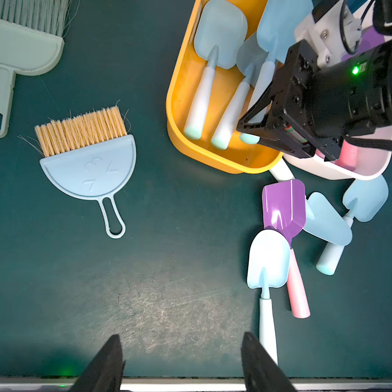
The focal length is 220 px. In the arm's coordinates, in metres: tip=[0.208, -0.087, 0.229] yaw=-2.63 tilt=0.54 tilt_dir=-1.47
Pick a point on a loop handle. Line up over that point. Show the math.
Loop handle: pixel (105, 207)
Going straight down, the gripper lands at: (146, 248)
Gap right in the image ≈ -0.054 m
Gap up in the image ≈ 0.055 m
Image right, in the arm's axes = (cos(yaw), sin(yaw)) = (cos(-2.63), sin(-2.63)) = (-0.872, -0.490)
Image up, in the arm's axes = (-sin(yaw), cos(yaw)) = (0.490, -0.872)
Move = gap right · image right + gap up · image up = -0.054 · (-0.872, -0.490) + 0.055 · (0.490, -0.872) = (0.074, -0.022) m
Target = tip + move = (0.208, -0.087) + (0.074, -0.022) = (0.282, -0.109) m
Distance to move = √(0.074² + (-0.022)²) = 0.077 m
Lined up already (within 0.02 m)? 0.077 ≥ 0.02, so no
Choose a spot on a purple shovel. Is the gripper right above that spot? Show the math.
Purple shovel: pixel (283, 206)
Going straight down, the gripper lands at: (146, 248)
Gap right in the image ≈ 0.211 m
Gap up in the image ≈ 0.055 m
Image right, in the arm's axes = (cos(yaw), sin(yaw)) = (cos(-2.63), sin(-2.63)) = (-0.872, -0.490)
Image up, in the arm's axes = (-sin(yaw), cos(yaw)) = (0.490, -0.872)
Move = gap right · image right + gap up · image up = 0.211 · (-0.872, -0.490) + 0.055 · (0.490, -0.872) = (-0.157, -0.151) m
Target = tip + move = (0.208, -0.087) + (-0.157, -0.151) = (0.051, -0.238) m
Distance to move = √((-0.157)² + (-0.151)²) = 0.218 m
Lined up (within 0.02 m)? 0.218 ≥ 0.02, so no
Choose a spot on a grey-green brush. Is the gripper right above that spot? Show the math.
Grey-green brush: pixel (7, 43)
Going straight down, the gripper lands at: (146, 248)
Gap right in the image ≈ -0.166 m
Gap up in the image ≈ 0.240 m
Image right, in the arm's axes = (cos(yaw), sin(yaw)) = (cos(-2.63), sin(-2.63)) = (-0.872, -0.490)
Image up, in the arm's axes = (-sin(yaw), cos(yaw)) = (0.490, -0.872)
Move = gap right · image right + gap up · image up = -0.166 · (-0.872, -0.490) + 0.240 · (0.490, -0.872) = (0.262, -0.128) m
Target = tip + move = (0.208, -0.087) + (0.262, -0.128) = (0.470, -0.215) m
Distance to move = √(0.262² + (-0.128)²) = 0.292 m
Lined up (within 0.02 m)? 0.292 ≥ 0.02, so no
